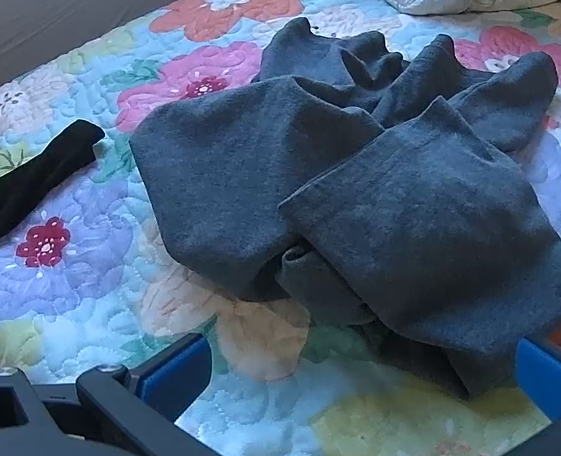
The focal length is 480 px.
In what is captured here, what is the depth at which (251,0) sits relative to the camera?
54.5 centimetres

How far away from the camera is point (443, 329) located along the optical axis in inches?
9.18

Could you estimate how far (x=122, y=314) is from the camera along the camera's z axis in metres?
0.305

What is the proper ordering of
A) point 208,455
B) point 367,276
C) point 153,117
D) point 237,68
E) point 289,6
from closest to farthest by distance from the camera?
point 208,455 → point 367,276 → point 153,117 → point 237,68 → point 289,6

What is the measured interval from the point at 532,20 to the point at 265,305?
0.436 meters

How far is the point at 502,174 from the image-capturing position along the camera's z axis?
0.264 metres

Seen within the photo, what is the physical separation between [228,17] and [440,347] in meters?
0.448

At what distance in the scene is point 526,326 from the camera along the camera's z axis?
0.227m

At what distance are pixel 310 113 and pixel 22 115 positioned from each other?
36.1 cm

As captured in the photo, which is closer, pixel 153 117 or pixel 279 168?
pixel 279 168

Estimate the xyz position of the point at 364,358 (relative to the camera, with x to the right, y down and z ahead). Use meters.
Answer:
(0.047, 0.075, 0.264)

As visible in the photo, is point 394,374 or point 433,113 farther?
point 433,113

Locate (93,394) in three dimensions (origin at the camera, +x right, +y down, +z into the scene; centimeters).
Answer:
(-3.8, 3.3, 8.6)

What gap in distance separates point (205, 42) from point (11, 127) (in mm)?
232

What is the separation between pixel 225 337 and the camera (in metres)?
0.286

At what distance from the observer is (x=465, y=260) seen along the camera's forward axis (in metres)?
0.241

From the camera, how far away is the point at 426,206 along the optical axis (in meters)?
0.247

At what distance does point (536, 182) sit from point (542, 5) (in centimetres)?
31.6

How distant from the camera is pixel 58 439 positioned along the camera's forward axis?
67 mm

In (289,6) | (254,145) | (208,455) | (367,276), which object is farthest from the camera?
(289,6)

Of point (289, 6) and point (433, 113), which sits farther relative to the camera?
point (289, 6)

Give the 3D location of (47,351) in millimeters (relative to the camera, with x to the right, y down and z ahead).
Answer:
(-151, 77, 273)

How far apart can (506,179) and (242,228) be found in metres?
0.157
